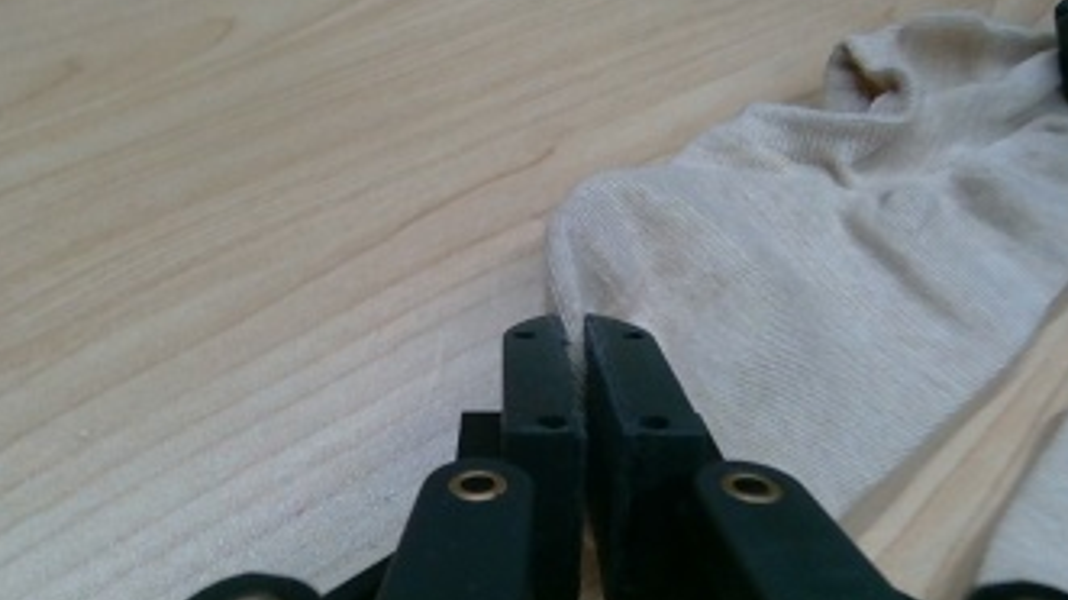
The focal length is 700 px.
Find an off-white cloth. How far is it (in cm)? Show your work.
Pixel: (843, 256)
Opposite edges: (743, 113), (993, 378)
Size in pixels = √((993 − 743)² + (378 − 113)²) = 364 px
True size ≈ 8.4 cm
Distance from the camera = focal length × true size ÷ size in pixels = 700 × 8.4 ÷ 364 = 16.2 cm
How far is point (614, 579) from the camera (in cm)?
8.0
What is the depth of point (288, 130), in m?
0.180
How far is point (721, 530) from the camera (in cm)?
6.6
